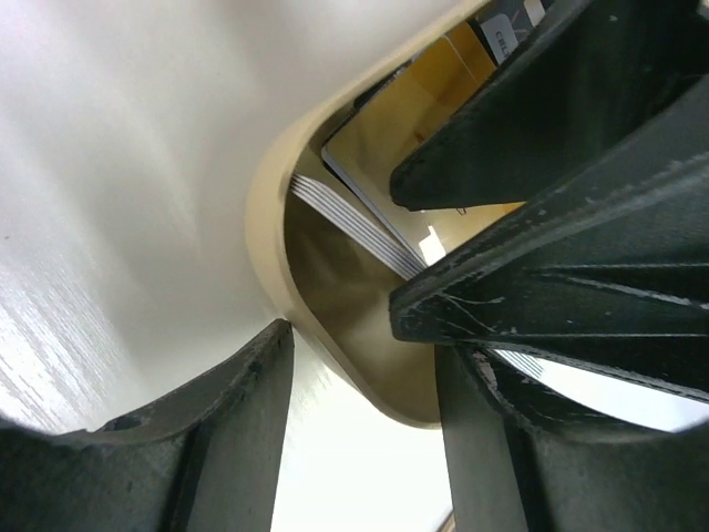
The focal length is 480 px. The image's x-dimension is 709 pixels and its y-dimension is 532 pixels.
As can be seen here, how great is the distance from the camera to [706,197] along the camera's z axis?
74 millimetres

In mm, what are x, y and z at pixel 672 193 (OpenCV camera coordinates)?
(49, -11, 72)

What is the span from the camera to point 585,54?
109 millimetres

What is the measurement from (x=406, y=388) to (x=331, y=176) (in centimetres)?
6.8

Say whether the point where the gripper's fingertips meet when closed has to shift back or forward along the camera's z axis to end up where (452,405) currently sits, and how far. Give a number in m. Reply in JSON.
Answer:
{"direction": "back", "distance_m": 0.036}

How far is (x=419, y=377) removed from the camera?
149mm

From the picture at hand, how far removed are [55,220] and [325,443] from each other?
108mm

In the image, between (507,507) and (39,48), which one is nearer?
(507,507)

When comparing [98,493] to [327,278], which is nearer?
[98,493]

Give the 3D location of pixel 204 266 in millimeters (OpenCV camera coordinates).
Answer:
(-45, 0, 144)

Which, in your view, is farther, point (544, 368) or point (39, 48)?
point (544, 368)

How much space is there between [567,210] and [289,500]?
0.135 m

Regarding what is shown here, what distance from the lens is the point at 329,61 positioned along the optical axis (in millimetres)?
154

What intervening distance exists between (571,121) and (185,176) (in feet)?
0.349

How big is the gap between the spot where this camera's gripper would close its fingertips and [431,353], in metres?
0.024

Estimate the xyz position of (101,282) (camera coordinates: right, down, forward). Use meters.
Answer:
(-0.069, 0.004, 0.132)

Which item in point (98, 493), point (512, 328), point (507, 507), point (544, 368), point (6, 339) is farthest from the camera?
point (544, 368)

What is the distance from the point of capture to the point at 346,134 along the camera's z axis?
0.144 m

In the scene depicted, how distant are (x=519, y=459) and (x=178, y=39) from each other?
135mm

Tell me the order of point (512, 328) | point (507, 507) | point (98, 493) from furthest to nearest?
point (512, 328)
point (507, 507)
point (98, 493)

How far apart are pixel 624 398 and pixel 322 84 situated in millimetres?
212

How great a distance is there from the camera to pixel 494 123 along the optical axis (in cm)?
12.4

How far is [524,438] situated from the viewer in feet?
0.207

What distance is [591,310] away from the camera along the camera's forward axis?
9.6cm

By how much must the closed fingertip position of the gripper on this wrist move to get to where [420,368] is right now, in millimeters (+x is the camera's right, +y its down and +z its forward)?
(18, 13, 1)

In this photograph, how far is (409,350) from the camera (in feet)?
0.493

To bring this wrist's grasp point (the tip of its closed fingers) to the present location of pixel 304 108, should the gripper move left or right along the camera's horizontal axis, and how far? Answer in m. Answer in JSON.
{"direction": "left", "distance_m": 0.019}
